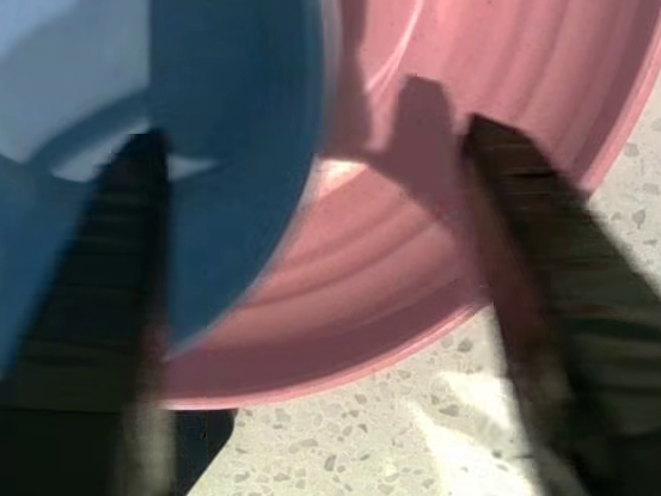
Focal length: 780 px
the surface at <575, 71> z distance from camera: 14cm
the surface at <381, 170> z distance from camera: 16cm
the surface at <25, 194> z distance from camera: 17cm
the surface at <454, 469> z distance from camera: 20cm
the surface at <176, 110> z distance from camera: 17cm
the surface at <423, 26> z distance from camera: 15cm
